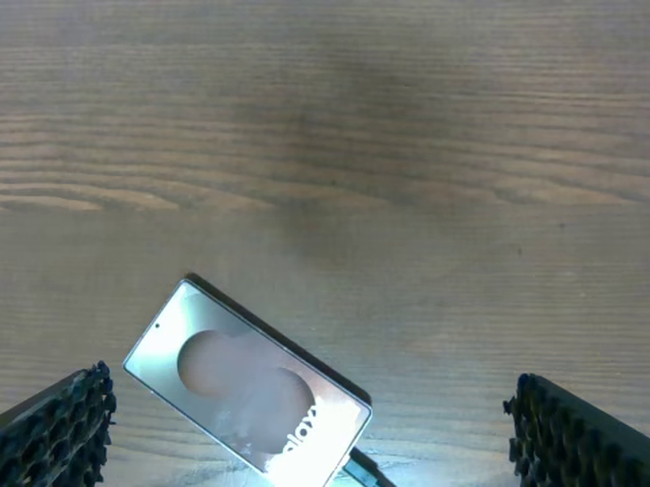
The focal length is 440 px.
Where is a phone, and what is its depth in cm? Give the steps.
Pixel: (247, 386)
Endpoints: (154, 320), (347, 457)
Size in pixels = √((347 - 154)² + (457 - 320)²) = 237 px
Physical size ≈ 16.2 cm
Distance = focal length × physical size / size in pixels = 440 × 16.2 / 237 = 30.1 cm
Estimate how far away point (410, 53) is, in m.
0.356
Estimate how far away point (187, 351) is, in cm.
30.5
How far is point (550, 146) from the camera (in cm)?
33.8
